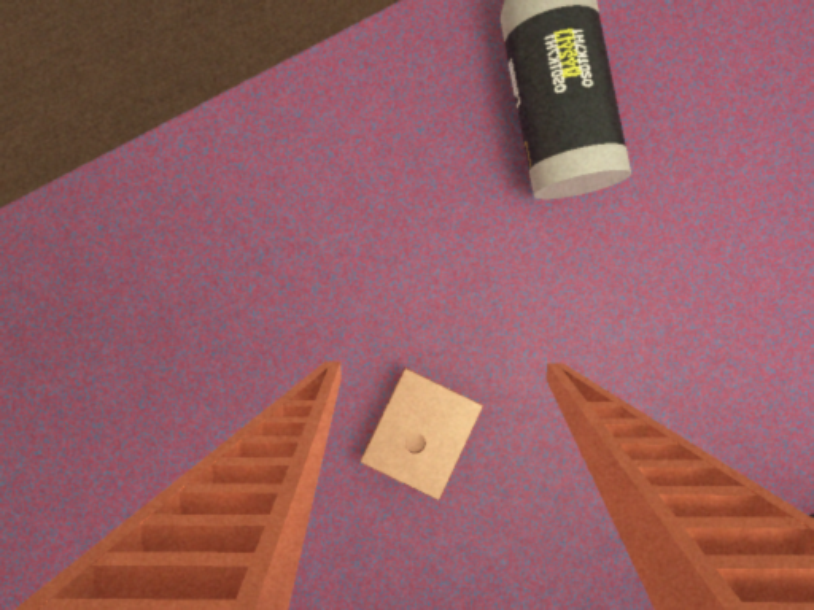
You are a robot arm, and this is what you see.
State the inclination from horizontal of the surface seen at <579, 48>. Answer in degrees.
About 7 deg.
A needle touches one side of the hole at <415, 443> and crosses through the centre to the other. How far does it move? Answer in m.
About 0.012 m.
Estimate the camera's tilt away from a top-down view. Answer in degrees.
About 4 deg.
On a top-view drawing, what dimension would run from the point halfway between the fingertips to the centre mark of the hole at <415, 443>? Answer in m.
About 0.051 m.
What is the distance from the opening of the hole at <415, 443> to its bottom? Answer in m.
About 0.006 m.
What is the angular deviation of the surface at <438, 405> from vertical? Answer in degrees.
About 90 deg.
